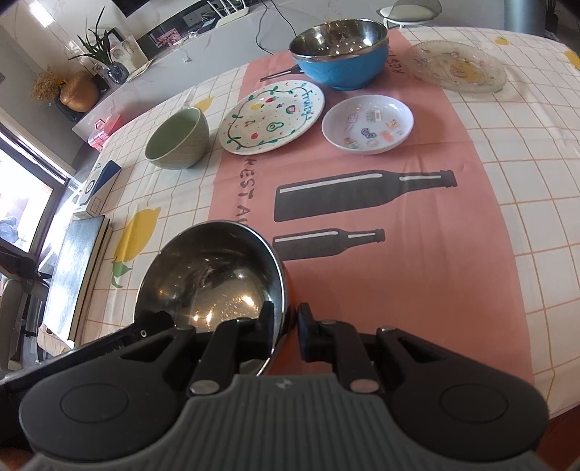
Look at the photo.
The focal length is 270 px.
From the lens, the surface at (214, 71) is about 1307 mm away.
From the viewpoint of this photo, the black book at pixel (77, 264) is 335 mm away.
The nearer to the camera, of the blue steel-lined bowl at pixel (345, 72) and the pink cloth at pixel (417, 271), is the pink cloth.
In the depth comparison of the surface at (326, 91) and the steel bowl at pixel (209, 276), the closer one is the steel bowl at pixel (209, 276).
Between the small white dish at pixel (368, 125) and the surface at (372, 416), the nearer to the camera turns out to be the surface at (372, 416).
Relative to the camera, the surface at (102, 329) sits at a depth of 288 mm.
